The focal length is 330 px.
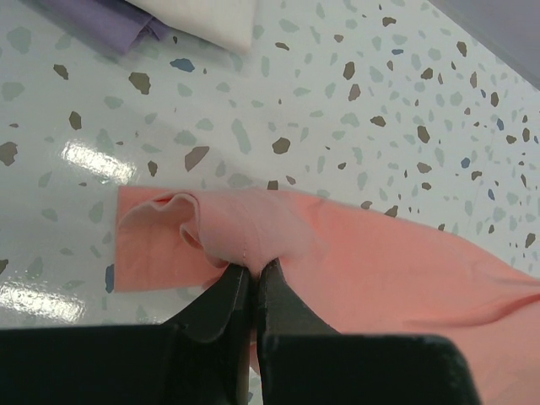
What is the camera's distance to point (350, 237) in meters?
0.319

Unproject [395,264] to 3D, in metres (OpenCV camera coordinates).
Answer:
(0.123, 0.061, 0.337)

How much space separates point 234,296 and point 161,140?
21.1cm

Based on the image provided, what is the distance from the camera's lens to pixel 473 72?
39.9 cm

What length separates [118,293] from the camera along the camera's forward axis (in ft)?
0.838

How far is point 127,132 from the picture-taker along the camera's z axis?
10.28 inches

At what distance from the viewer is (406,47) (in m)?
0.363

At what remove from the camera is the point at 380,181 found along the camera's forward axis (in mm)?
345

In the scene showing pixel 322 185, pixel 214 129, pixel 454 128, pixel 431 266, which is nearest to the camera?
pixel 214 129

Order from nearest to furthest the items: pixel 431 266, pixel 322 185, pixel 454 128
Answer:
pixel 322 185 → pixel 431 266 → pixel 454 128

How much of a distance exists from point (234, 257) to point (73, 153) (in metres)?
0.191

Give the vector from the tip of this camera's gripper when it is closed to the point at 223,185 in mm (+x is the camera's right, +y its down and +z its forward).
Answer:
(-37, -42, 138)

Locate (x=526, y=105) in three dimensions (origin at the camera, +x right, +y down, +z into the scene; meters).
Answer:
(0.333, -0.133, 0.432)

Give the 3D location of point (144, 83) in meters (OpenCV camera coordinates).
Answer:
(-0.107, -0.099, 0.267)

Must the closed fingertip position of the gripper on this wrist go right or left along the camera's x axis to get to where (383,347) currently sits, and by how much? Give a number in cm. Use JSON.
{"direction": "right", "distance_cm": 1.9}

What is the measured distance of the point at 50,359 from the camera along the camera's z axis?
0.101 feet

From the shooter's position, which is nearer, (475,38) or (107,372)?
(107,372)

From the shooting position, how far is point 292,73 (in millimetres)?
314

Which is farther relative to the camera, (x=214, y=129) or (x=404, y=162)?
(x=404, y=162)

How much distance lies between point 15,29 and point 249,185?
20.7cm

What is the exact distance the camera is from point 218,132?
28.7cm

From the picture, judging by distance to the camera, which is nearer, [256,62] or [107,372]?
[107,372]

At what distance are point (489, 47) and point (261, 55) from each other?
30.9cm

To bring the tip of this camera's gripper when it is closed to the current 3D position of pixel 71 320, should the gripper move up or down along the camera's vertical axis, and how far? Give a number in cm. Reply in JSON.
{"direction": "down", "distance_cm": 6.2}

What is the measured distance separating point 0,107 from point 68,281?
13.4cm

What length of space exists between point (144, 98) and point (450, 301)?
0.367m

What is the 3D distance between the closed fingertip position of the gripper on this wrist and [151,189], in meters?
0.152
